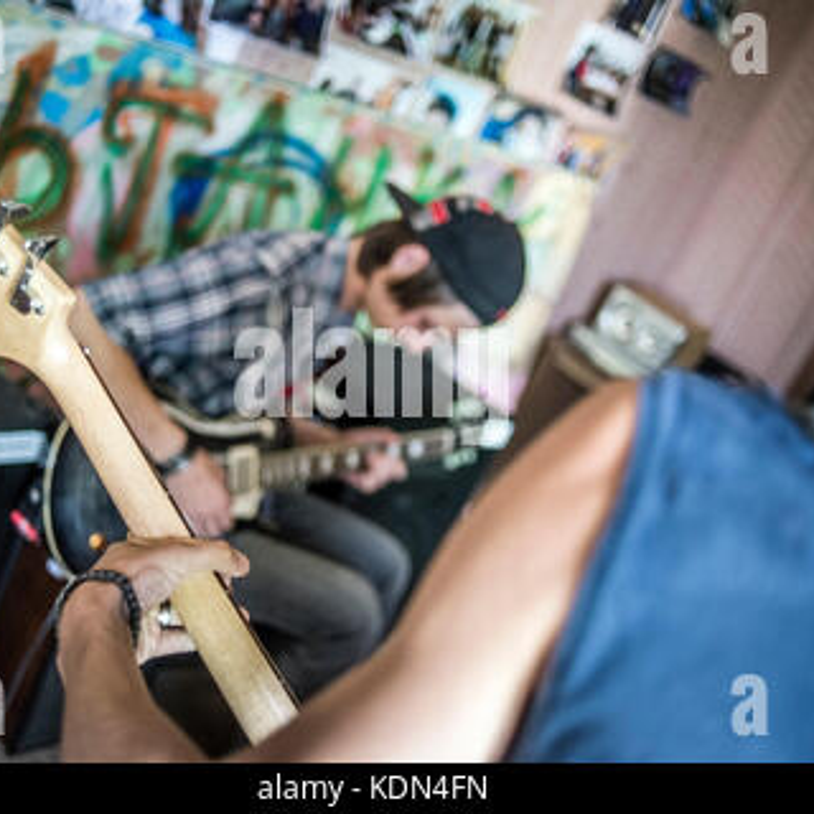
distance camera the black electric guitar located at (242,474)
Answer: Maybe 203.5 cm.
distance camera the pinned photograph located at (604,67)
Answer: Maybe 264.5 cm.
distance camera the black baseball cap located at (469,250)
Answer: Maybe 209.3 cm.
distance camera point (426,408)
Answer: Maybe 253.5 cm.
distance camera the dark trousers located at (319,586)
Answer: Maybe 207.9 cm.
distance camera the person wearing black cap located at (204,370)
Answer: Maybe 207.5 cm.
